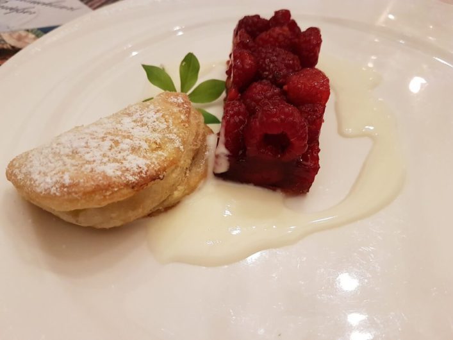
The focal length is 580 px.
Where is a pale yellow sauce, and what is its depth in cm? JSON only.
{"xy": [264, 210], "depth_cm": 21.2}
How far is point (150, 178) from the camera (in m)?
0.186
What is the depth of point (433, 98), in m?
0.250
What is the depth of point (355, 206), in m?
0.214
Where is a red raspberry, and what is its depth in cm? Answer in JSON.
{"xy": [276, 133], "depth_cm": 19.7}
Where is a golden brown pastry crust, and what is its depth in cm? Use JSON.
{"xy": [118, 163], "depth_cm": 18.6}
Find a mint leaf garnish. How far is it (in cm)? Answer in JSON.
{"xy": [188, 83], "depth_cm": 24.2}
